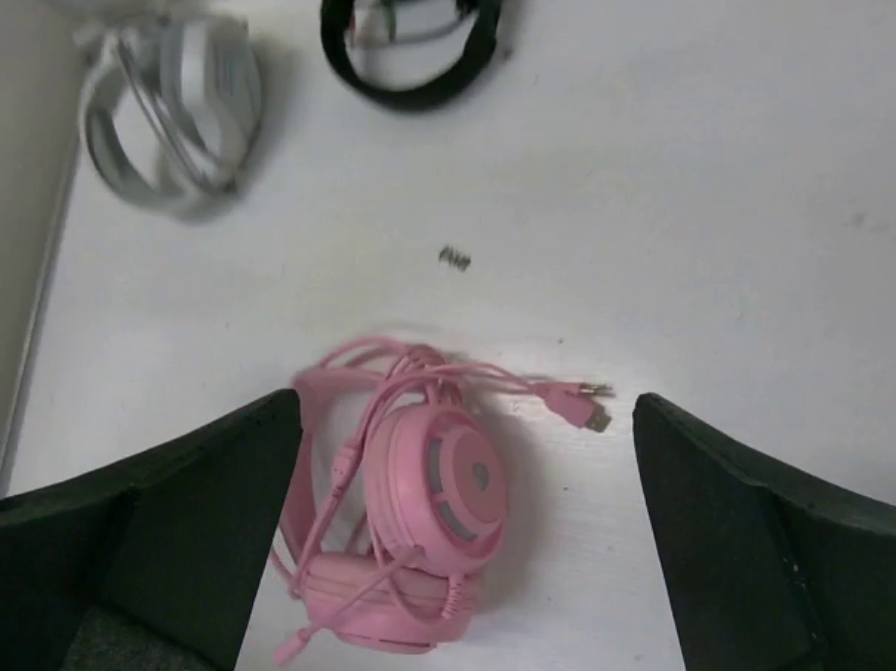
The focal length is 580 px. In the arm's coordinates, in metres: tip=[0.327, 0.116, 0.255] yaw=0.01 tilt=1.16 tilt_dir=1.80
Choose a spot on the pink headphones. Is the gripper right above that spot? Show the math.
Pink headphones: at (403, 597)
Spot straight below the gripper: (655, 442)
Offset right in the image: about -0.121 m
Offset up in the image: about -0.084 m
Image right, in the arm's axes = (cos(yaw), sin(yaw)) = (cos(0.01), sin(0.01)) = (1.000, 0.010)
Image up, in the arm's axes = (-sin(yaw), cos(yaw)) = (-0.010, 1.000)
Move = offset right * image right + offset up * image up = -0.121 * (1.000, 0.010) + (-0.084) * (-0.010, 1.000) = (-0.120, -0.085) m
Target = tip + move = (0.327, 0.116) + (-0.120, -0.085) = (0.207, 0.031) m
Distance to move = sqrt((-0.120)^2 + (-0.085)^2) = 0.147 m
Lined up (within 0.02 m)? 0.147 >= 0.02, so no
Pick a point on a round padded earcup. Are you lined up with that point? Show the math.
Round padded earcup: at (373, 622)
Spot straight below the gripper: (655, 442)
Offset right in the image: about -0.137 m
Offset up in the image: about -0.098 m
Image right, in the arm's axes = (cos(yaw), sin(yaw)) = (cos(0.01), sin(0.01)) = (1.000, 0.010)
Image up, in the arm's axes = (-sin(yaw), cos(yaw)) = (-0.010, 1.000)
Move = offset right * image right + offset up * image up = -0.137 * (1.000, 0.010) + (-0.098) * (-0.010, 1.000) = (-0.136, -0.099) m
Target = tip + move = (0.327, 0.116) + (-0.136, -0.099) = (0.191, 0.017) m
Distance to move = sqrt((-0.136)^2 + (-0.099)^2) = 0.168 m
Lined up (within 0.02 m)? 0.168 >= 0.02, so no
